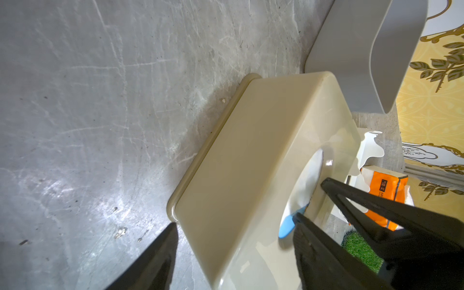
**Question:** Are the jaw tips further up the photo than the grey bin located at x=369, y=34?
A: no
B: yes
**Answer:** A: no

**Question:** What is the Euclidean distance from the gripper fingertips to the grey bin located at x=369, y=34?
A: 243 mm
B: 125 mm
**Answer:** A: 243 mm

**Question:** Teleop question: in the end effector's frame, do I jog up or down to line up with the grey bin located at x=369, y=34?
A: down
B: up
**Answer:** B: up

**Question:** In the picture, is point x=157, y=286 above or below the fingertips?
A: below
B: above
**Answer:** A: below

